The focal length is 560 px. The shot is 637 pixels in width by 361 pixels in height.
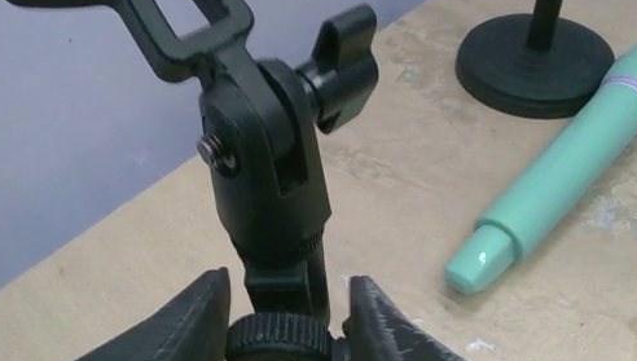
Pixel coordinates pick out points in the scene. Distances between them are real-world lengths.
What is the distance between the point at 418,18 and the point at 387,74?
81 mm

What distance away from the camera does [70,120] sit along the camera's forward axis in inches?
12.64

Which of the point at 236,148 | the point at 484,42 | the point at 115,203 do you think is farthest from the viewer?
the point at 484,42

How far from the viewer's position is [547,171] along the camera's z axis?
0.986ft

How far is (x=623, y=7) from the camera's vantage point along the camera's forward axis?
0.459 metres

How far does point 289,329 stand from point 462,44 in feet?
1.087

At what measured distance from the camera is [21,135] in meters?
0.304

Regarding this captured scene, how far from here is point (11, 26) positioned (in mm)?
275

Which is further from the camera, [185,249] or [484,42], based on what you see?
[484,42]

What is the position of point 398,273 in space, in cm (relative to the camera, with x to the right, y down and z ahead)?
(4.3, 5.0, 30.1)

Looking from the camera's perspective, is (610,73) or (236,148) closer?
(236,148)

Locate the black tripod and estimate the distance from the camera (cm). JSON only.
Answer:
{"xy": [259, 136], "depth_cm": 11.4}

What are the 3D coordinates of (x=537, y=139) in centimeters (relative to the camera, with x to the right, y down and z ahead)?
(14.3, -2.7, 36.3)

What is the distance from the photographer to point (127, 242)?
0.333 meters

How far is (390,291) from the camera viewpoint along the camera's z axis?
11.58 inches

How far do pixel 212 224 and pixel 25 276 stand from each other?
0.113 metres

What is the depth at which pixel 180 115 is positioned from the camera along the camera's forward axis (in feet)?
1.237

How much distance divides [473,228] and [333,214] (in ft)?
0.269
